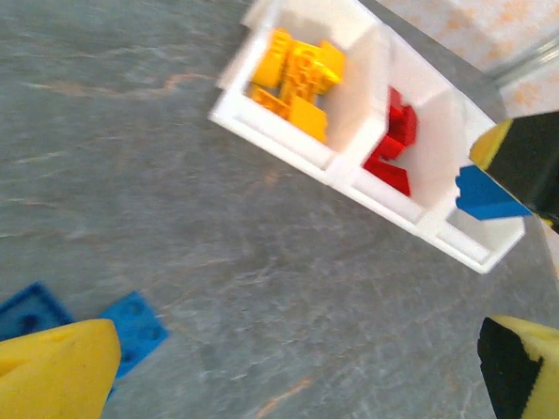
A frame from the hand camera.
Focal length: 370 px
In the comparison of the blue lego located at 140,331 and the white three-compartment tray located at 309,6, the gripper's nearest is the blue lego.
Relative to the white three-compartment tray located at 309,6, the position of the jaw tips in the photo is lower.
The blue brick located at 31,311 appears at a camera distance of 0.19 m.
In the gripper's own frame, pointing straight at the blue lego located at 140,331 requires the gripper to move down.
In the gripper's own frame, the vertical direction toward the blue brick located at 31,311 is down.
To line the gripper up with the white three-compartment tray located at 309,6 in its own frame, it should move 0.01 m to the right and 0.09 m up.
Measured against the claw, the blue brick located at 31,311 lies left.
